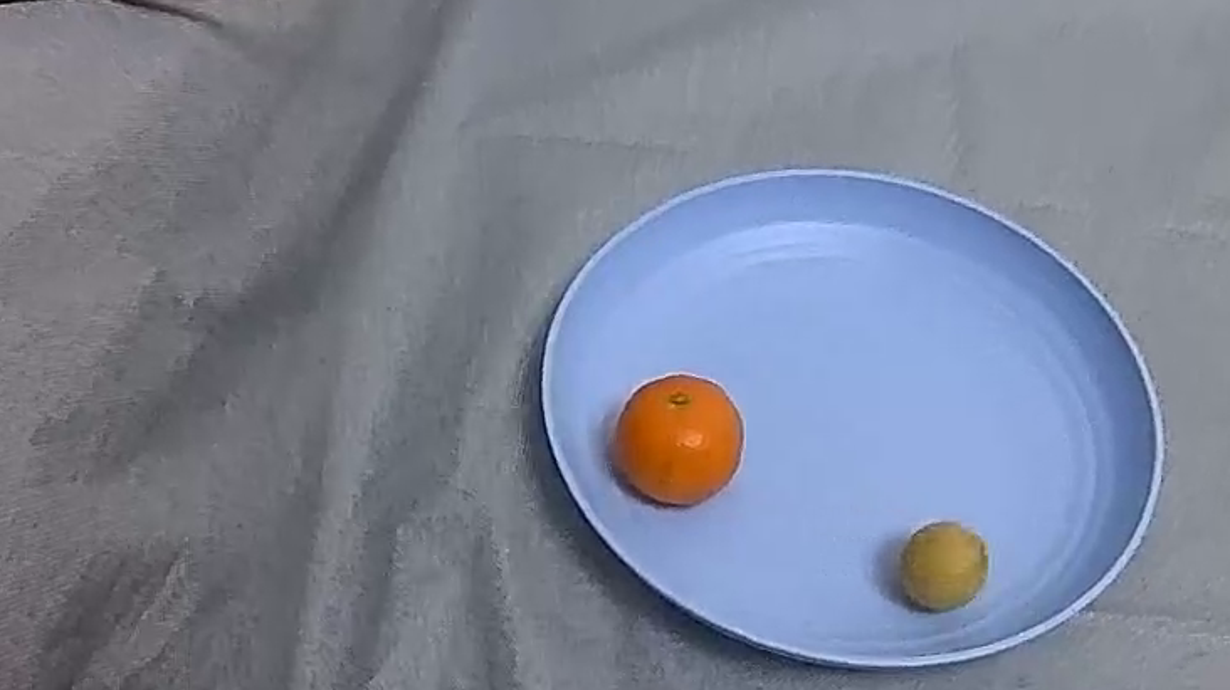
- With y measured downward from the top of the image, whose center has the lower y number, the yellow-green fruit seen at (941, 564) or the orange seen at (681, 428)? Return JSON.
- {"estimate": "the orange"}
- If the photo were a map with north at the top, would the orange seen at (681, 428) be south of the yellow-green fruit seen at (941, 564)? Return JSON.
- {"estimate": "no"}
- If sunlight bounced off a mirror at the yellow-green fruit seen at (941, 564) and landed on the orange seen at (681, 428), which way in the frame would the reflected light travel, right or left? Return JSON.
- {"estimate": "left"}
- If the orange seen at (681, 428) should be pushed toward the yellow-green fruit seen at (941, 564), do the fingers go on its right or left side in the camera image? Return JSON.
- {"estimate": "left"}
- Claim one: the blue plate seen at (913, 360) is bigger than the orange seen at (681, 428). Claim two: the orange seen at (681, 428) is bigger than the blue plate seen at (913, 360). Which claim is false, claim one or claim two? Return JSON.
- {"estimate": "claim two"}
